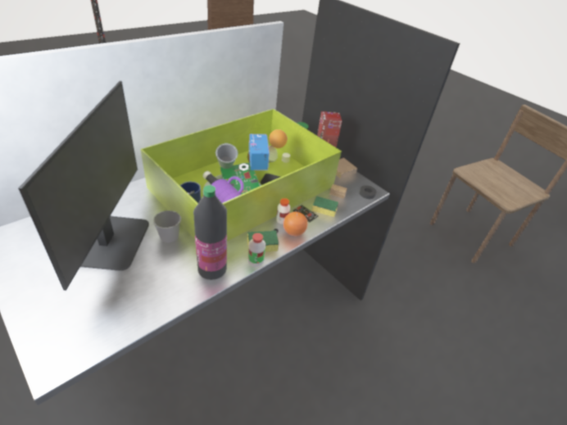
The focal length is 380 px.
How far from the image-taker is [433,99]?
4.426 feet

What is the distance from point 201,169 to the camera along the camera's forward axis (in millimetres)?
1557

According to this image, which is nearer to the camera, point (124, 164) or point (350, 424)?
point (124, 164)

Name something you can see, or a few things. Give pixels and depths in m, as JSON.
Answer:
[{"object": "box", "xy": [345, 169], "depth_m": 1.616}, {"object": "sponge", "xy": [324, 206], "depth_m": 1.408}, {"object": "block", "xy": [337, 191], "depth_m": 1.494}, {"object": "cup", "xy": [226, 155], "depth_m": 1.506}]

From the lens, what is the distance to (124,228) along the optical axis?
4.148ft

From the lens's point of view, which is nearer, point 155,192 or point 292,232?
point 292,232

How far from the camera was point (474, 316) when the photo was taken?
6.958 feet

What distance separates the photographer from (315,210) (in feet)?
4.68

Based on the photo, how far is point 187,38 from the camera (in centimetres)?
142.2

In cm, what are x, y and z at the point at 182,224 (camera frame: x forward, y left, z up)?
(130.6, 34.1, -4.1)

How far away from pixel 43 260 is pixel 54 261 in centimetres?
31.0

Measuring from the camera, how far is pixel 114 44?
1.27 m

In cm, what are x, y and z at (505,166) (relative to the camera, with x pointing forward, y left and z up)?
(247.4, -146.0, 30.1)

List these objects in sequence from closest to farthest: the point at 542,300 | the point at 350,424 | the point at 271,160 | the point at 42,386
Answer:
1. the point at 42,386
2. the point at 271,160
3. the point at 350,424
4. the point at 542,300

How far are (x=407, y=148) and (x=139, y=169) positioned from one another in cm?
110.1

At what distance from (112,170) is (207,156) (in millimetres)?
460

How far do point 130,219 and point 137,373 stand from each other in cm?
82.0

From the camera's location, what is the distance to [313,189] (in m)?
1.47
